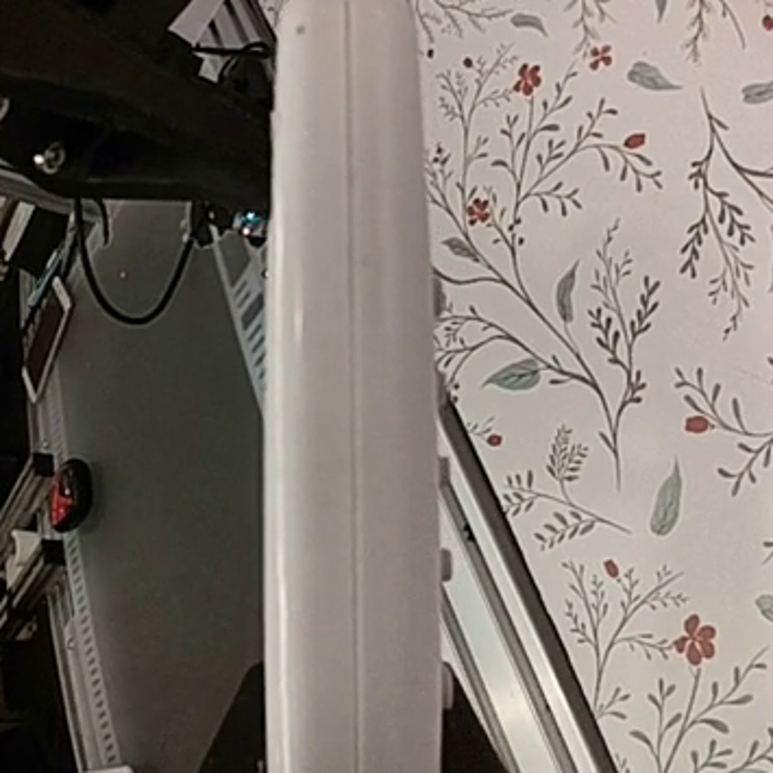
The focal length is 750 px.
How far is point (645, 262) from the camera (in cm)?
30.6
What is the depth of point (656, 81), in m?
0.316
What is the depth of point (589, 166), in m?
0.338
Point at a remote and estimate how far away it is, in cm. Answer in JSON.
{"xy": [349, 338], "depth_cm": 6.8}
